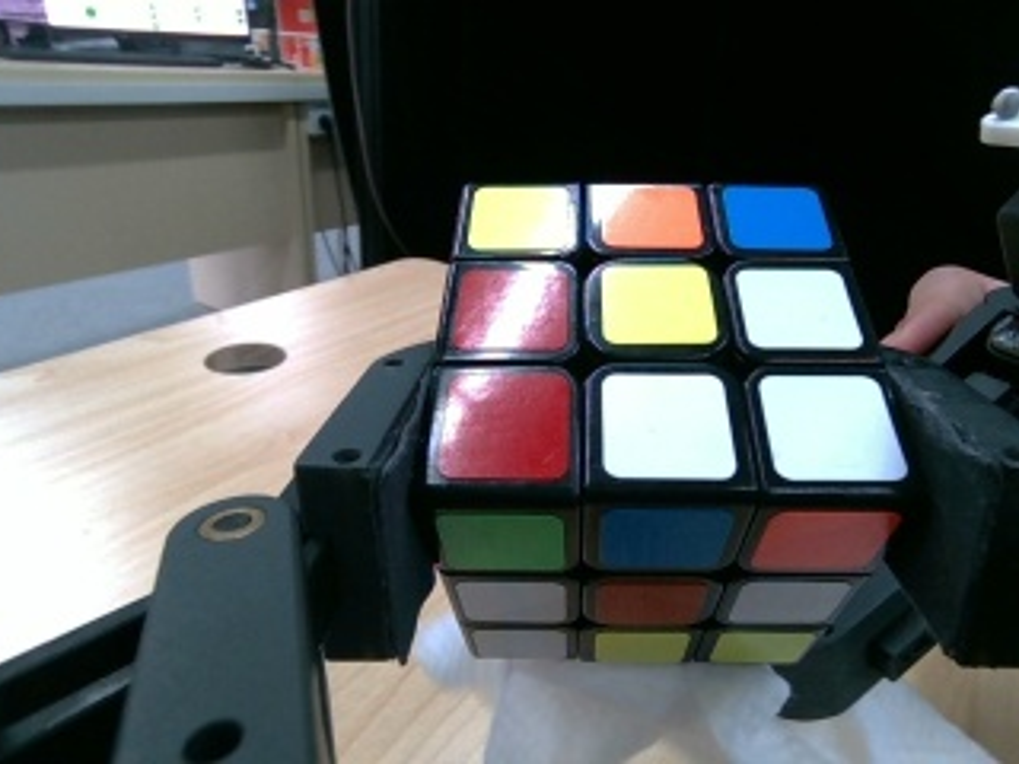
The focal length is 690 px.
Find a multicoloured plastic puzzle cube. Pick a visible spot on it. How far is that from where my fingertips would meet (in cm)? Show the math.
Where the fingertips would meet: pixel (637, 393), depth: about 11.2 cm
Multicoloured plastic puzzle cube: pixel (667, 469), depth: about 7.9 cm
Ahead = object depth - fingertip depth = 7.9 - 11.2 = -3.3 cm
Right of the fingertips: about 0.1 cm
Down from the fingertips: about 0.8 cm
Total distance = sqrt(ahead^2 + right^2 + down^2) = sqrt((-3.3)^2 + 0.1^2 + 0.8^2) = 3.4 cm
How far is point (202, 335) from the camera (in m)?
0.479
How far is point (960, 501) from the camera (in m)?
0.071
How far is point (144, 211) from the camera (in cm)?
152.6
